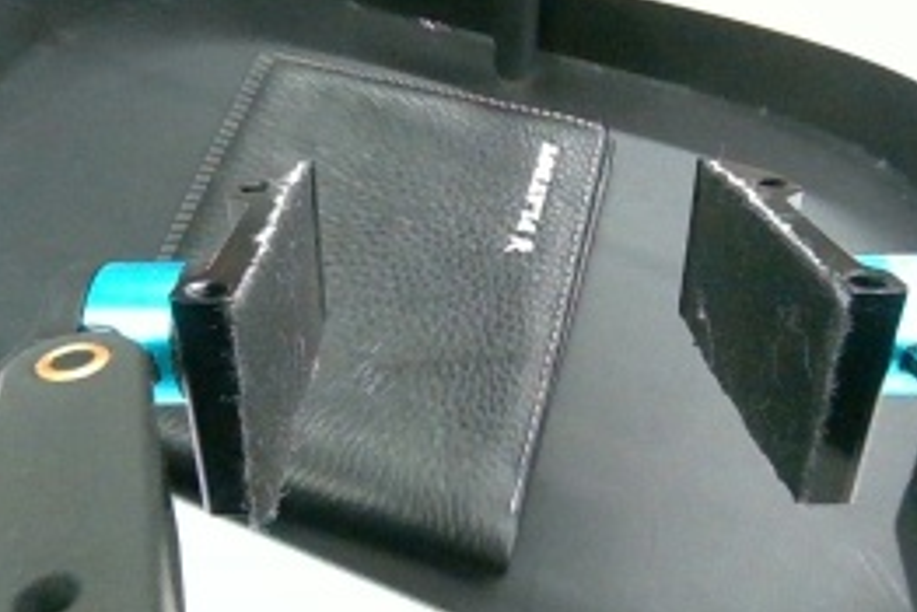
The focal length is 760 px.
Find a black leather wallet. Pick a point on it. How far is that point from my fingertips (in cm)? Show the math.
Where the fingertips would meet: pixel (502, 320), depth ~ 11.2 cm
Black leather wallet: pixel (456, 173), depth ~ 19.2 cm
Ahead = object depth - fingertip depth = 19.2 - 11.2 = 8.0 cm
Right of the fingertips ~ -0.5 cm
Down from the fingertips ~ -3.1 cm
Total distance = sqrt(ahead**2 + right**2 + down**2) = sqrt(8.0**2 + (-0.5)**2 + (-3.1)**2) = 8.6 cm
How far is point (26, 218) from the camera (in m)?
0.20
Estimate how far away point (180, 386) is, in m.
0.08
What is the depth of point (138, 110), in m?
0.22
